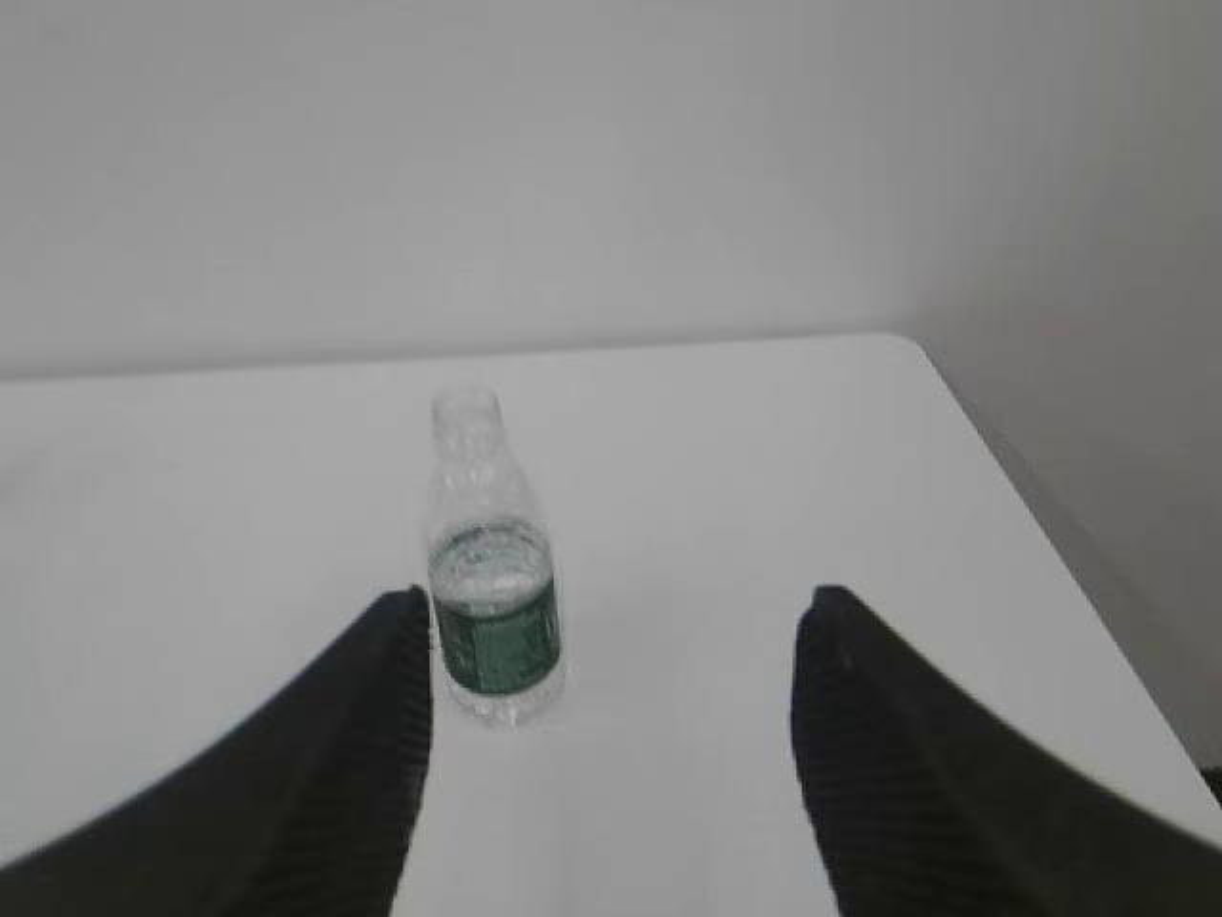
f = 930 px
(1) The bottle: how wide?
Solution: Close to 0.055 m.
